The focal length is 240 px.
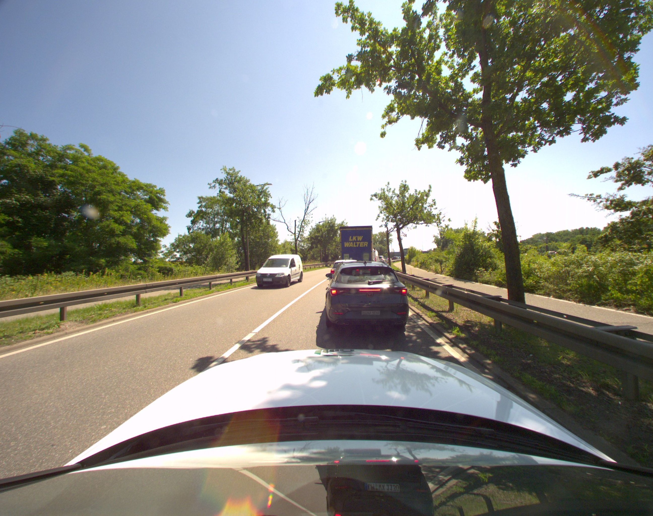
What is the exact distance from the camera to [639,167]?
30.9 ft

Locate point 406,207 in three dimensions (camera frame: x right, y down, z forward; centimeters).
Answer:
(523, -333, 1692)

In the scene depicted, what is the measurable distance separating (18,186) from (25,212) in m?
2.40

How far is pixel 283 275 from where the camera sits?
13.4 metres

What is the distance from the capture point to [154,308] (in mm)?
7461

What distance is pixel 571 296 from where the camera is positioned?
689cm

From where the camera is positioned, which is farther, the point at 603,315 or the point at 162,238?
the point at 162,238

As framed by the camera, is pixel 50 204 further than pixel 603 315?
Yes

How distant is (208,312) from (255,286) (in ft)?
21.3

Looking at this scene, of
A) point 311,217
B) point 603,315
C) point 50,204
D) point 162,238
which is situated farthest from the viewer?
point 311,217

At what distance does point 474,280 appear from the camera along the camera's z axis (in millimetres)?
12367

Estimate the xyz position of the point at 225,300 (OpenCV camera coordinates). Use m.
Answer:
(-3.98, 1.63, 9.22)

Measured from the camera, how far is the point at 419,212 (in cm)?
1425

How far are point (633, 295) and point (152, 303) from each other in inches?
527

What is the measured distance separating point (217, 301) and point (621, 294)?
38.2ft

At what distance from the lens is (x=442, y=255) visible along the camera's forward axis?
2217cm

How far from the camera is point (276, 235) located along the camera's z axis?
109ft

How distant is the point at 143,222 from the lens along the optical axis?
67.9 ft

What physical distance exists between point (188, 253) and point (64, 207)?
12.8 m

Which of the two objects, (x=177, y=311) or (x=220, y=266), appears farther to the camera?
(x=220, y=266)

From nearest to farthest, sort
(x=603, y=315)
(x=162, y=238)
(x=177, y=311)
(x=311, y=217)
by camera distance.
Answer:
(x=603, y=315) < (x=177, y=311) < (x=162, y=238) < (x=311, y=217)

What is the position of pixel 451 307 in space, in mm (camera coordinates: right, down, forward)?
(3171, 1304, 6415)

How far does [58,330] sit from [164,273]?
1863 cm
